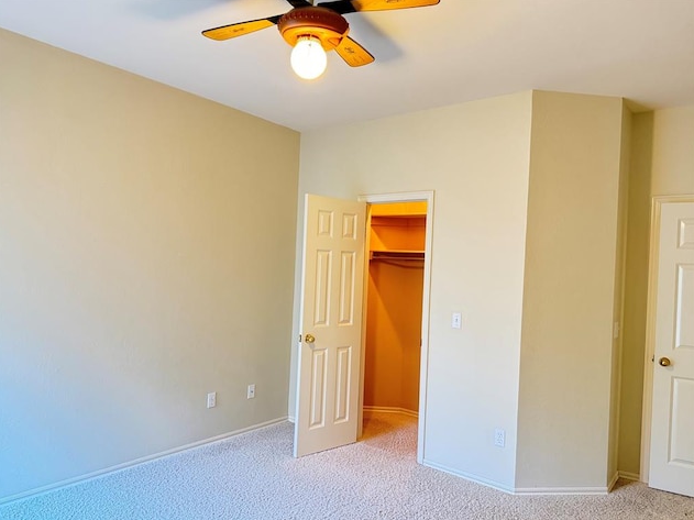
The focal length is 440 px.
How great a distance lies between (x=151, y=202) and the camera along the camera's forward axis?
3.20m

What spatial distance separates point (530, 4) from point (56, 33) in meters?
2.58

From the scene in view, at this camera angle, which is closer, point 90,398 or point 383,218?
point 90,398

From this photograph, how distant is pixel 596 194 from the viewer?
3.07 meters

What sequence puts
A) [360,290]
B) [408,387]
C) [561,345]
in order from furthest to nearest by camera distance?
[408,387]
[360,290]
[561,345]

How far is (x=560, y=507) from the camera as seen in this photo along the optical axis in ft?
9.39

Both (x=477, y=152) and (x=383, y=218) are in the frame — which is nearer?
(x=477, y=152)

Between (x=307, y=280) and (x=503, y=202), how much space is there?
1.57 metres

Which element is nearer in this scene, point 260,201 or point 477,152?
point 477,152

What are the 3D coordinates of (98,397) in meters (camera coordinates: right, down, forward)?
(-1.67, 0.92, 2.95)

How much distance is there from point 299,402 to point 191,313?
110 centimetres

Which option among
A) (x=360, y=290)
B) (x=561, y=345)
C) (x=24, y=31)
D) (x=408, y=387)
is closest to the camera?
(x=24, y=31)

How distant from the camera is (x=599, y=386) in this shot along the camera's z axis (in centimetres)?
305

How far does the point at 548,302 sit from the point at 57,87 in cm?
348

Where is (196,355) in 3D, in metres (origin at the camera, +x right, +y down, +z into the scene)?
(-1.20, 0.76, 3.52)

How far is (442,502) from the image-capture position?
2.85 meters

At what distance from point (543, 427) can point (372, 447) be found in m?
1.38

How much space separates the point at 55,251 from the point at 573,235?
3404mm

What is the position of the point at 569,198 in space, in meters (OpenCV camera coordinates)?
(1.54, -0.43, 3.07)

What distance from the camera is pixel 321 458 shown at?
11.2 feet

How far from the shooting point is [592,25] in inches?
86.1

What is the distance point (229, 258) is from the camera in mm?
3734

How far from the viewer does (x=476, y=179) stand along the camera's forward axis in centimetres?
326
